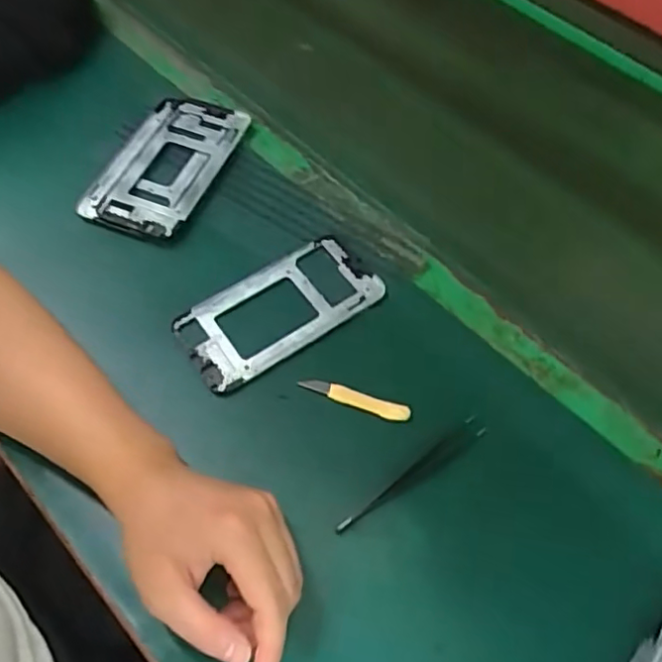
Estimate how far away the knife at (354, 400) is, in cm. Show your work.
Edge pixels: (298, 382), (411, 417)
Real size parallel to the image plane ≈ 8.4 cm
Size in the image = √((411 - 298)² + (417 - 382)²) = 118 px
Focal length ≈ 610 px
Distance = focal length × real size / size in the image = 610 × 8.4 / 118 = 43.4 cm
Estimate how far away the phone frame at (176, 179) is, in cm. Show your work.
Edge pixels: (215, 105), (118, 229)
Real size parallel to the image plane ≈ 13.8 cm
Size in the image = √((215 - 118)² + (229 - 105)²) = 157 px
Distance = focal length × real size / size in the image = 610 × 13.8 / 157 = 53.6 cm
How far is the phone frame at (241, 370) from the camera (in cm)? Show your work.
Edge pixels: (203, 380), (377, 274)
Real size parallel to the image plane ≈ 15.6 cm
Size in the image = √((377 - 203)² + (380 - 274)²) = 204 px
Distance = focal length × real size / size in the image = 610 × 15.6 / 204 = 46.6 cm
